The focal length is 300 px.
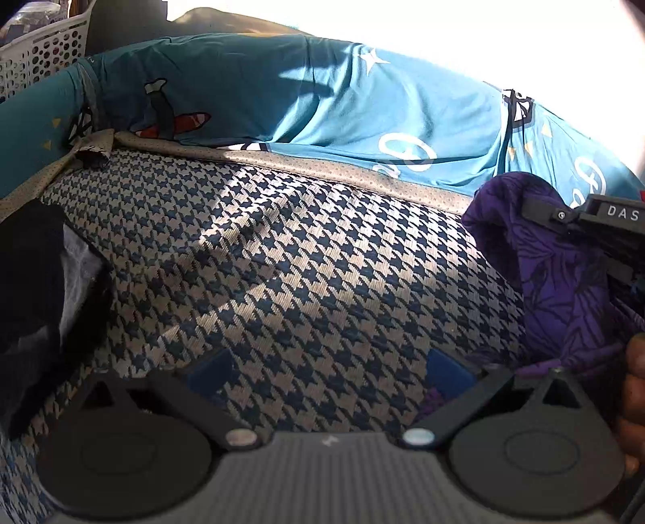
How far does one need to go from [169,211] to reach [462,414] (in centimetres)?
32.9

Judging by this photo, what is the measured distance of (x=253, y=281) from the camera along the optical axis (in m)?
0.26

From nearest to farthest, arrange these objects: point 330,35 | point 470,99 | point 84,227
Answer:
point 84,227, point 470,99, point 330,35

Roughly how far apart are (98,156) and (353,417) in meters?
0.48

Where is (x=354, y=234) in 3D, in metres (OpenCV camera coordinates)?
(0.025, -0.045, 0.308)

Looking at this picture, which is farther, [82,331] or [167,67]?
[167,67]

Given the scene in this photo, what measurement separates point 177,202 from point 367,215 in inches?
8.56

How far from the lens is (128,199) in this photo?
0.29 meters

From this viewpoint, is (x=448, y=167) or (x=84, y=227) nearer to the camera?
(x=84, y=227)

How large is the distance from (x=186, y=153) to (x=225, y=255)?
206mm

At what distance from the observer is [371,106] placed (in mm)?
338

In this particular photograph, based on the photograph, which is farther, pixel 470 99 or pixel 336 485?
pixel 470 99

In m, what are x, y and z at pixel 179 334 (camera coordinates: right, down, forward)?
(-0.118, 0.044, 0.212)

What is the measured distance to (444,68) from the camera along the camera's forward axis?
307 millimetres

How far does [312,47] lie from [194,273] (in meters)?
0.32

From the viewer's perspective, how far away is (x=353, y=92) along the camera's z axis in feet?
1.09

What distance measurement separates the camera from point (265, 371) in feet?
0.69

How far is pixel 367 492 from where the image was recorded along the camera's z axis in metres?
0.04

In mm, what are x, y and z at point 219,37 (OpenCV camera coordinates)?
(-164, -360, 318)

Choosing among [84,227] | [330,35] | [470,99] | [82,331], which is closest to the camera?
[82,331]

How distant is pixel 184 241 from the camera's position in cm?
27.0

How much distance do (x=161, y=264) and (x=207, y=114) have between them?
0.877 ft

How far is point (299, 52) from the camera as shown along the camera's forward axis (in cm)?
31.3
